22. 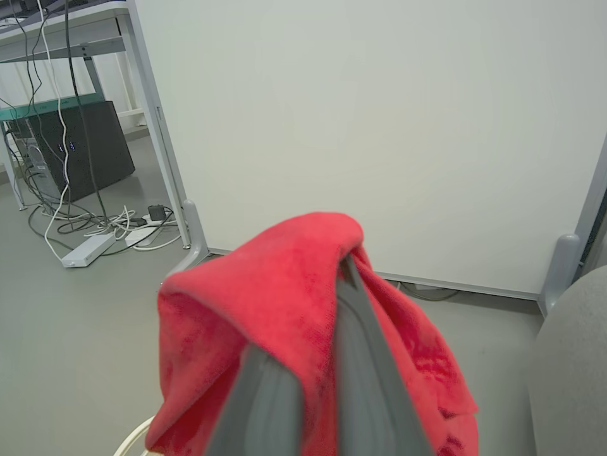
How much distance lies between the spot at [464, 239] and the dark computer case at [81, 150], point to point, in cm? 191.1 cm
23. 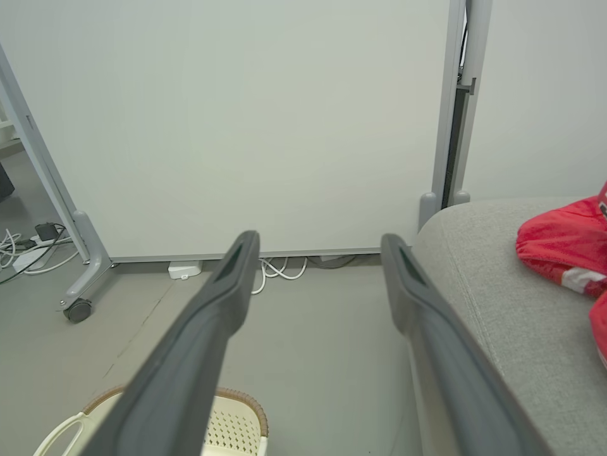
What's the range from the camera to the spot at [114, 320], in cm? 85.4 cm
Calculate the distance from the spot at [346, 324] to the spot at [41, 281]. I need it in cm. 101.8 cm
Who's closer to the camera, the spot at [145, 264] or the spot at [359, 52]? The spot at [359, 52]
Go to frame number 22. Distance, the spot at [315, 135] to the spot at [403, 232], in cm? 30.9 cm
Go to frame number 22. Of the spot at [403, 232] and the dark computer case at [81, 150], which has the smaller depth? The spot at [403, 232]
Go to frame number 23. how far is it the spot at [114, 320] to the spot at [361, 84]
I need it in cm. 86.4 cm
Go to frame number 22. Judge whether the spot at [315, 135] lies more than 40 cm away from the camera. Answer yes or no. Yes
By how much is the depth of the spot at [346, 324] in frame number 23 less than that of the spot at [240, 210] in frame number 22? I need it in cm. 14.3 cm
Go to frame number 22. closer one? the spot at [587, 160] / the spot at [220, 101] The spot at [587, 160]
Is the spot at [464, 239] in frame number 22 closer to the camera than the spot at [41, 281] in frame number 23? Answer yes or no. Yes
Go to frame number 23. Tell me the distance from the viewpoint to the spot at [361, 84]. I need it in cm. 64.7 cm
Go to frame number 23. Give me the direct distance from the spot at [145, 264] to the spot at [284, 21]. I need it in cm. 85.6 cm
